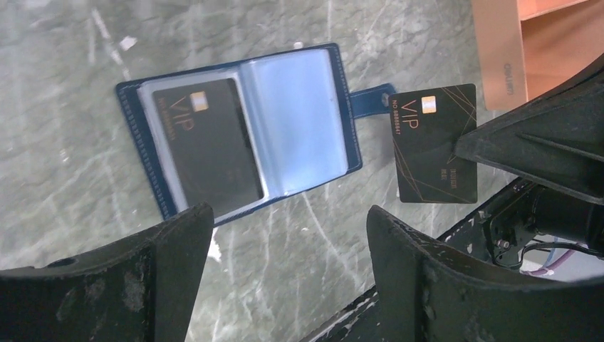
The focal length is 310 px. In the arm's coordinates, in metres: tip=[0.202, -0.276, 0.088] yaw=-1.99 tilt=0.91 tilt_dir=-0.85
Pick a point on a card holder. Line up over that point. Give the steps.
Card holder: at (242, 125)
Where the gripper would land: (243, 190)
Offset right in the picture ≈ -0.001 m
Offset up in the picture ≈ 0.044 m
Picture right, in the arm's axes = (cos(yaw), sin(yaw)) = (cos(-1.99), sin(-1.99)) = (-0.407, -0.913)
Picture up, in the arm's axes = (-sin(yaw), cos(yaw)) = (0.913, -0.407)
Move = offset right × picture right + offset up × picture up = -0.001 × (-0.407, -0.913) + 0.044 × (0.913, -0.407) = (0.041, -0.017) m
New position = tip + move = (0.202, -0.276) + (0.041, -0.017) = (0.243, -0.293) m
Length of the move = √(0.041² + (-0.017)²) = 0.044 m
Lined up before the move (within 0.02 m)? 0.044 ≥ 0.02, so no
